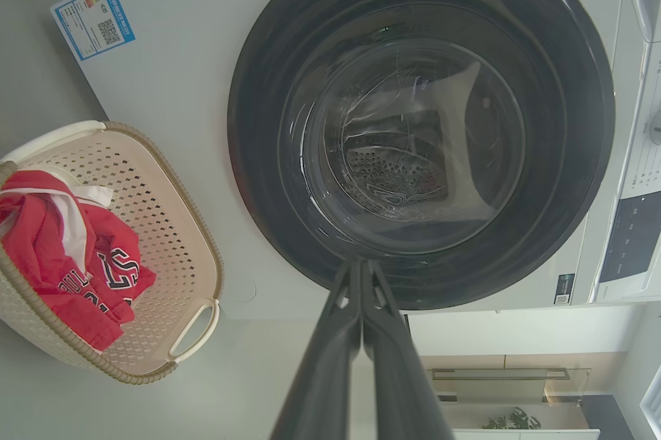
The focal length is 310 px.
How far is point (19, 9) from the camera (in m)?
0.368
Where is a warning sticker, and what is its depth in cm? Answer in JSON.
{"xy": [94, 24], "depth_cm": 36.8}
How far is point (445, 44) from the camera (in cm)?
36.0
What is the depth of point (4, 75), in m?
0.351
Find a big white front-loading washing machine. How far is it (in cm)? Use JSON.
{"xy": [339, 173], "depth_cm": 47.5}
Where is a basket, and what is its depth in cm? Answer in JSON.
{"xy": [97, 150], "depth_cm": 37.5}
